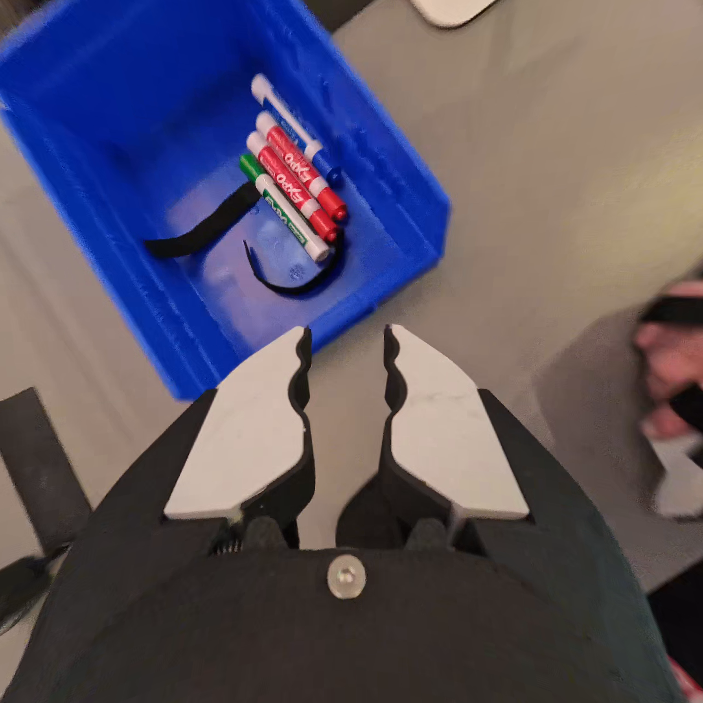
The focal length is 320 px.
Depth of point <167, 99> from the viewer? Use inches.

I'd say 12 in.

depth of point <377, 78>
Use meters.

It's roughly 0.31 m from the lens.

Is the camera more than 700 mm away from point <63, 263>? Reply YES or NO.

NO.

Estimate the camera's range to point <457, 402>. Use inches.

3 in, roughly.

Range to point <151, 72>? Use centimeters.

Its depth is about 28 cm.

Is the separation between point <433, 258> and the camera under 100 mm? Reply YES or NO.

NO.

